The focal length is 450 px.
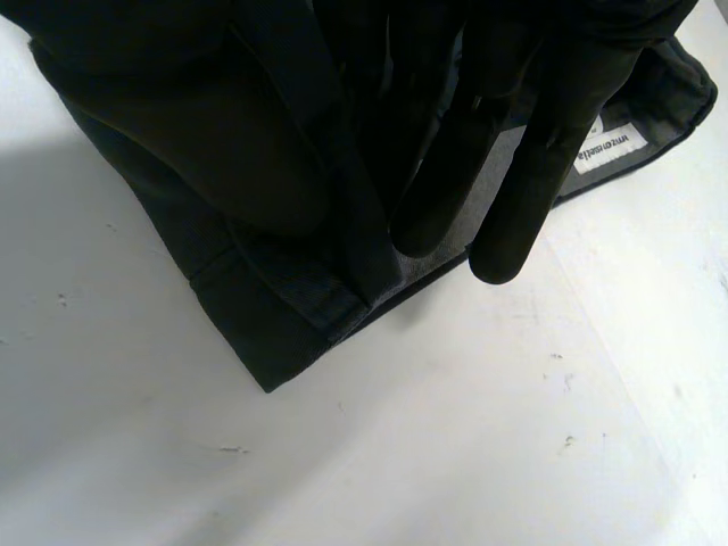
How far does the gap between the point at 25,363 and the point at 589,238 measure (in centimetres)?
24.1

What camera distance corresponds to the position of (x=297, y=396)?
0.438 feet

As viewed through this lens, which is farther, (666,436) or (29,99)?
(666,436)

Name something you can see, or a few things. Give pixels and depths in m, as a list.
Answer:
- waistband [286,308]: 0.121 m

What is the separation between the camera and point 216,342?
0.127 meters

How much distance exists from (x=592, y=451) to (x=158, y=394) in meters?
0.173

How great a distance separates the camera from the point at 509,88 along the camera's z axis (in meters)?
0.119

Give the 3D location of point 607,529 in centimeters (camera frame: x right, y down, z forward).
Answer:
(10.1, 10.6, 18.0)

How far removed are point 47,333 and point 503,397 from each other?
5.91 inches

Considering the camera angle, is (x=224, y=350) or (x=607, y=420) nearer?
(x=224, y=350)

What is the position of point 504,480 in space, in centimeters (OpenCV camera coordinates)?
(5.2, 7.7, 16.1)

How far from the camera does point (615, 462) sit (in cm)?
19.4

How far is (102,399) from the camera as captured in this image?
0.360ft

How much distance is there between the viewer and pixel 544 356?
0.190m

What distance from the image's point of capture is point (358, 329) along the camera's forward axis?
150mm

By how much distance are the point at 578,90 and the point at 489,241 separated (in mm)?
42

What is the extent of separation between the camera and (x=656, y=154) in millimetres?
285

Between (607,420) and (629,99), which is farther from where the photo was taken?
(629,99)
